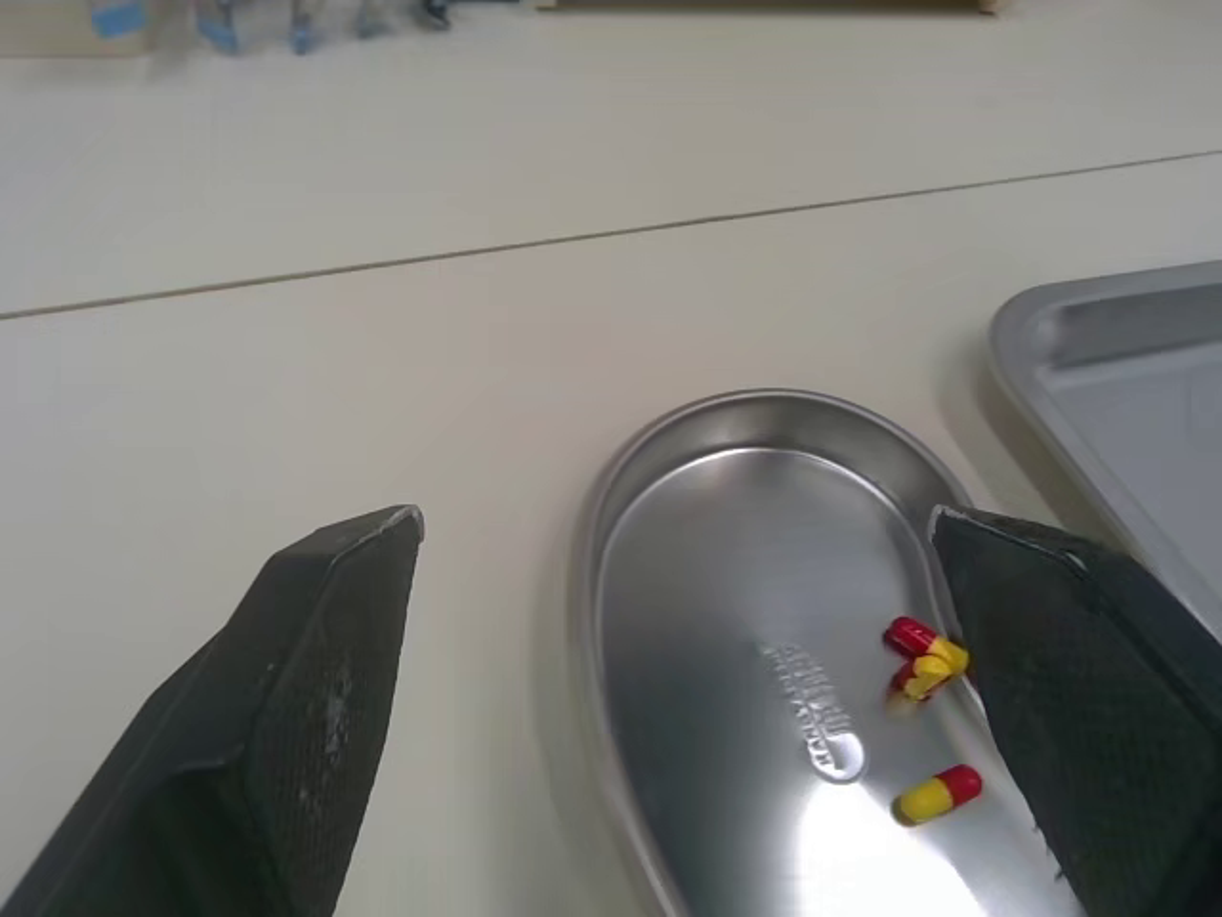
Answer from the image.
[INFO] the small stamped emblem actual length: 36 mm
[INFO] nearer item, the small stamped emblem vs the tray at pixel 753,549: The small stamped emblem
